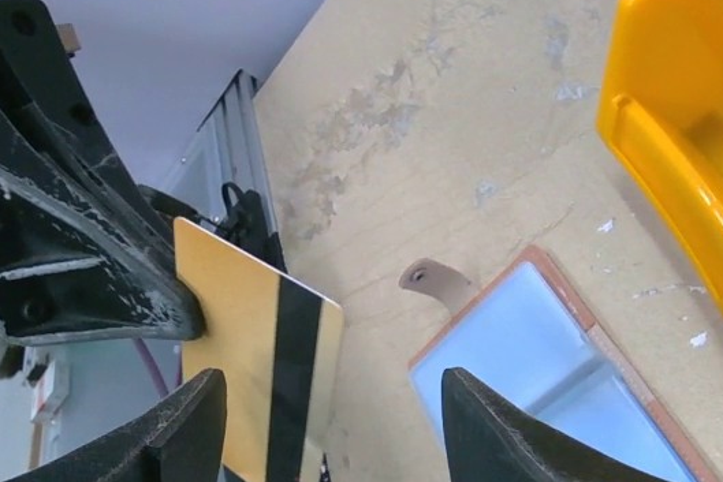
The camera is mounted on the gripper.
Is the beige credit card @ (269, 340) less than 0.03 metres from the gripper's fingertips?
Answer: yes
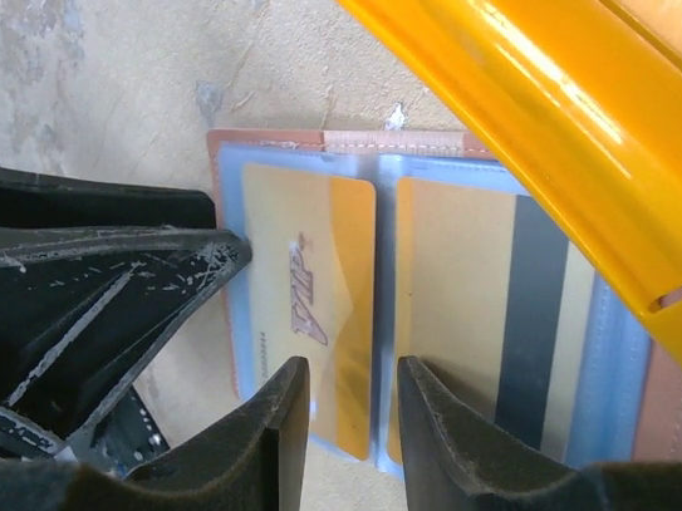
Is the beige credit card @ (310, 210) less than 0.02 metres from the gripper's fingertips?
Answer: no
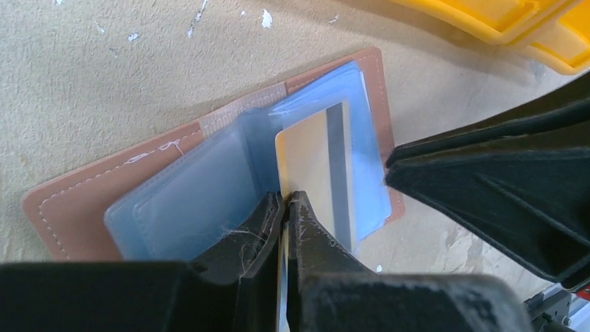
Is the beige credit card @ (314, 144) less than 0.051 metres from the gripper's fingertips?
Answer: yes
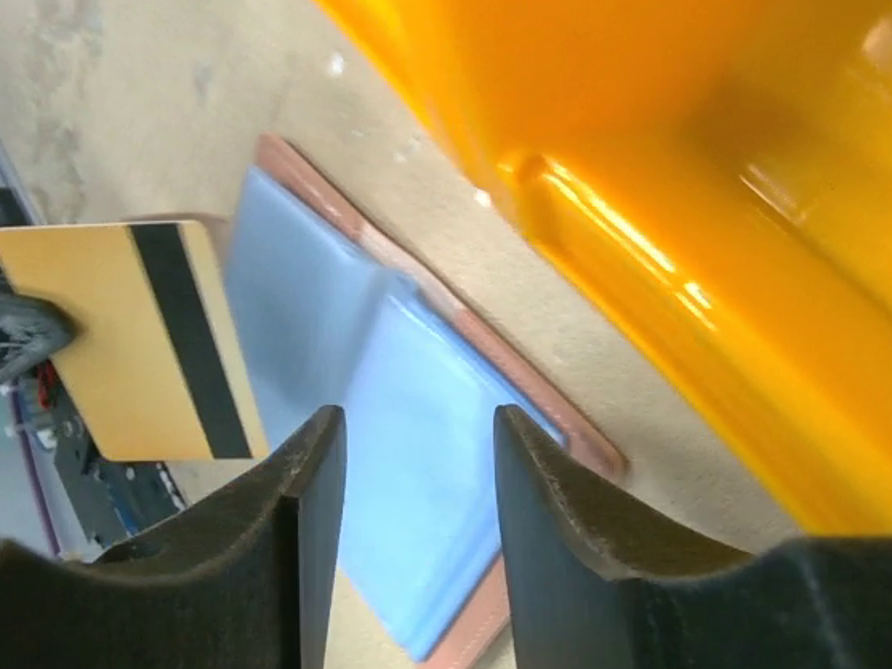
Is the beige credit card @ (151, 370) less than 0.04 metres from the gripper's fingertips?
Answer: no
